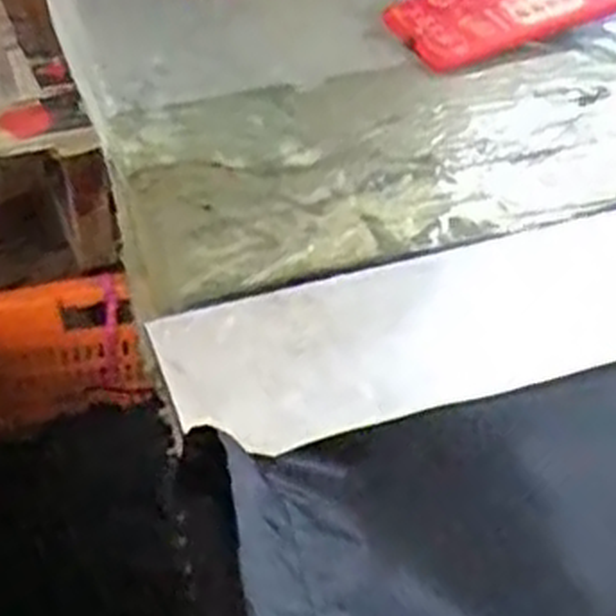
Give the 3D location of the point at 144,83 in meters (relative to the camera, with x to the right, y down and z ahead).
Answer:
(-0.101, -0.139, 0.603)

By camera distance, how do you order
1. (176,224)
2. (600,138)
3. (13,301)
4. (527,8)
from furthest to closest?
1. (13,301)
2. (527,8)
3. (600,138)
4. (176,224)

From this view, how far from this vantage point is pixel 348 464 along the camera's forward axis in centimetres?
39.7

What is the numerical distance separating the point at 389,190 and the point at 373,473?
20.2 centimetres

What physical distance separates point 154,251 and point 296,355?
111mm

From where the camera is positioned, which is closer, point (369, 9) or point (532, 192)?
point (532, 192)

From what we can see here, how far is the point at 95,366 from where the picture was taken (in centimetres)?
107.4

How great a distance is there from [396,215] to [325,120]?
93mm

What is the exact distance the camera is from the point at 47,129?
974 mm

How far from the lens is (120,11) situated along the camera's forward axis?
66.7 centimetres

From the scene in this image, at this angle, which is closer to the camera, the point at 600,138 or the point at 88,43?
the point at 600,138

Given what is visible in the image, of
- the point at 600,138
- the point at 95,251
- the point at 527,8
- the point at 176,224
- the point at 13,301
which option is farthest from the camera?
the point at 95,251

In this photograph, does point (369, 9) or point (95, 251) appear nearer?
point (369, 9)

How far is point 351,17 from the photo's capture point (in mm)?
679

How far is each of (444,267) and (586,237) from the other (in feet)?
0.269

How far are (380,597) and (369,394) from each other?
0.119 metres

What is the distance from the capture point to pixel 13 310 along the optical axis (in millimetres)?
994

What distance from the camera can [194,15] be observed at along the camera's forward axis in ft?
2.197

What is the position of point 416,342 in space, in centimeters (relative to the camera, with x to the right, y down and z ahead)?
(4.9, 1.5, 46.6)

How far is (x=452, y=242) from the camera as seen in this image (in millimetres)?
523

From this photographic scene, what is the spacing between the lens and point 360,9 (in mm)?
690

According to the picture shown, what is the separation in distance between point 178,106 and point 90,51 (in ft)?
0.368

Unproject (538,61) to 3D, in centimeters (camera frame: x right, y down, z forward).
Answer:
(14.7, -15.8, 64.2)
